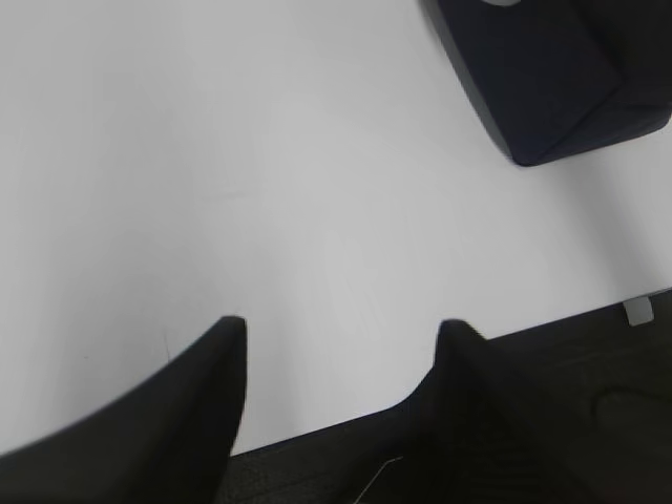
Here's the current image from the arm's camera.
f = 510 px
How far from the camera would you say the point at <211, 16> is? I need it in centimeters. Looks like 48.4 centimeters.
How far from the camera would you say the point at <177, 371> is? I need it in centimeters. Looks like 8.9 centimeters.
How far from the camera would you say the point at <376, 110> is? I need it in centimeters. Looks like 45.5 centimeters.
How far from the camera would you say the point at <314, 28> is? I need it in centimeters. Looks like 48.4 centimeters.
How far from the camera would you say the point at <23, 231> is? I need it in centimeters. Looks like 40.2 centimeters.
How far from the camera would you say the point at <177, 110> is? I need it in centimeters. Looks like 44.7 centimeters.
